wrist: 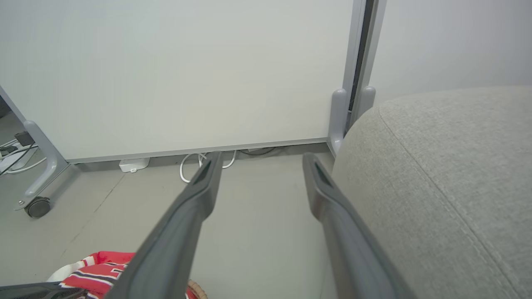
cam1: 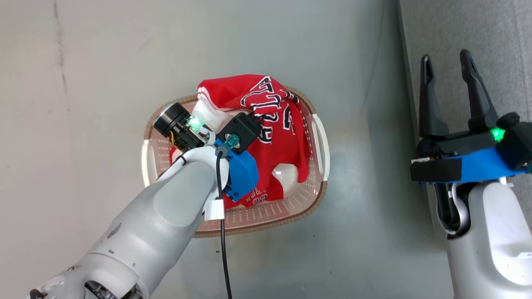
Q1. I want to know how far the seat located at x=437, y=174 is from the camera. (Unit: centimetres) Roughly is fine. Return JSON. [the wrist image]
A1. {"answer_cm": 17}

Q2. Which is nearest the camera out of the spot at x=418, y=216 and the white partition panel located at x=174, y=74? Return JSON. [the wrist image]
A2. {"answer": "spot at x=418, y=216"}

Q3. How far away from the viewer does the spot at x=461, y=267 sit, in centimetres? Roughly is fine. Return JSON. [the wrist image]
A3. {"answer_cm": 13}

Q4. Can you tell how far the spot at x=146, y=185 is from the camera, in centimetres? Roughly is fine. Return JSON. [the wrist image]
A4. {"answer_cm": 67}

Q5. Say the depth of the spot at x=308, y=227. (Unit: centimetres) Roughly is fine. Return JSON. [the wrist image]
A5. {"answer_cm": 51}

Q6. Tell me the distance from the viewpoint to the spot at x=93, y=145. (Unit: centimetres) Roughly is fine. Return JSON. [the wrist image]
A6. {"answer_cm": 66}

